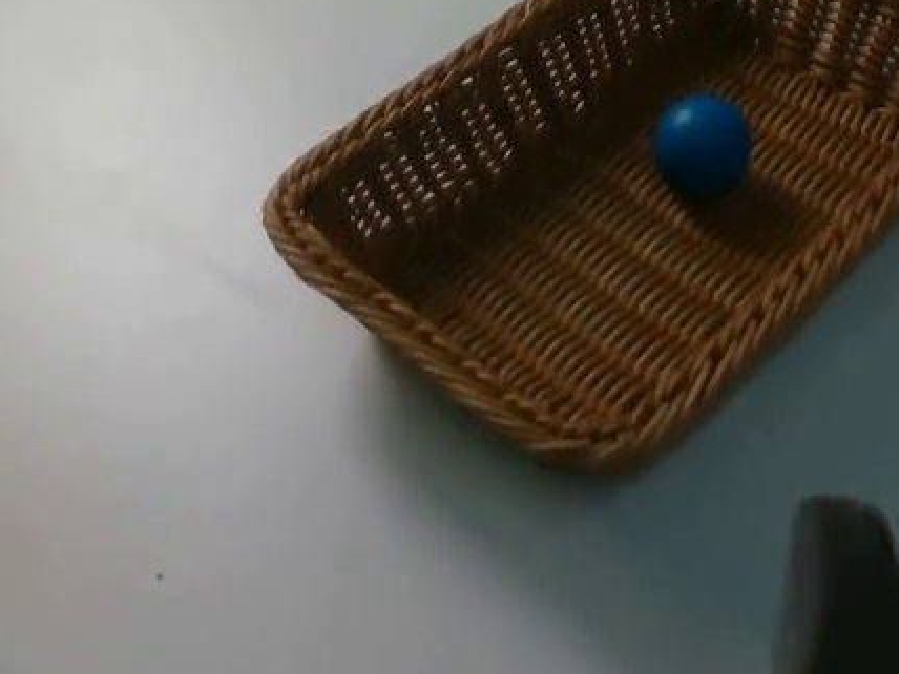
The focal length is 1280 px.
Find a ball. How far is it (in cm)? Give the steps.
Pixel: (702, 137)
Opposite edges: (702, 95), (702, 200)
Apparent size = 200 - 95 = 105 px
Actual size ≈ 4.5 cm
Depth = focal length × actual size / apparent size = 1280 × 4.5 / 105 = 54.9 cm
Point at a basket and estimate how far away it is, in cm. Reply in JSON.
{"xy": [488, 217], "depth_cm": 56.8}
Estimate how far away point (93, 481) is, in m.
0.497
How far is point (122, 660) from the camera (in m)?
0.449
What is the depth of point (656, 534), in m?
0.475
